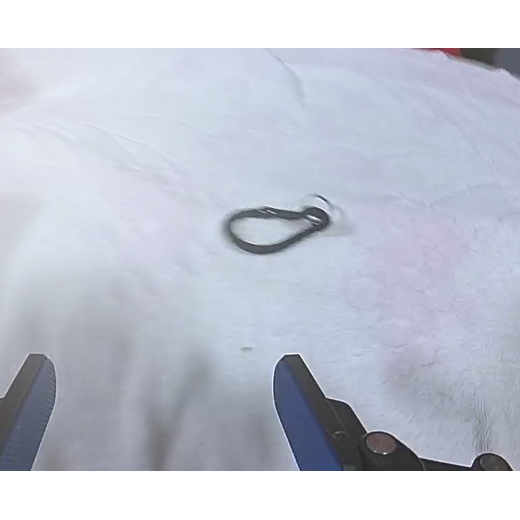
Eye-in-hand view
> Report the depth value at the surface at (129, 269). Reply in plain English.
227 mm or so.
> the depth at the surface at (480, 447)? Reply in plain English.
168 mm from the camera.
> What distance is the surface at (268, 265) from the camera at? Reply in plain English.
Somewhere near 238 mm.
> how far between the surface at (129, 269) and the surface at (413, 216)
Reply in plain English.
About 187 mm, straight-line.
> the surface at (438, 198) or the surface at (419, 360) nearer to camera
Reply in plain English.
That's the surface at (419, 360).
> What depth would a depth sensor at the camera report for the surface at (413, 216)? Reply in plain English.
The surface at (413, 216) sits about 269 mm away.
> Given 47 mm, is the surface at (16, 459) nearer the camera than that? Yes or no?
No
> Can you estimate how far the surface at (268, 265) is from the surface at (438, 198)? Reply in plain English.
They're about 144 mm apart.
